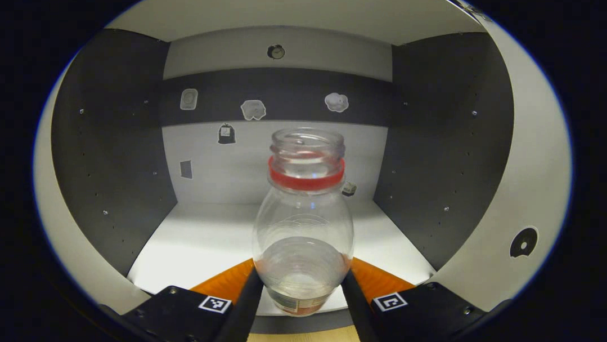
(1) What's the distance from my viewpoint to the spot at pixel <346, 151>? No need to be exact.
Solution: Around 38 centimeters.
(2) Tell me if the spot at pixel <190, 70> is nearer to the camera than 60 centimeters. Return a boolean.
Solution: True
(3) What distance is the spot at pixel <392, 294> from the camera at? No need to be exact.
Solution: Around 6 centimeters.
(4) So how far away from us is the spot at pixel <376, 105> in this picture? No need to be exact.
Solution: Around 34 centimeters.
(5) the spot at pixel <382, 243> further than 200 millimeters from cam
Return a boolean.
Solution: True
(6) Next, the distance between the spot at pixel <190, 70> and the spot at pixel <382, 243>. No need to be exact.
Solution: Around 54 centimeters.
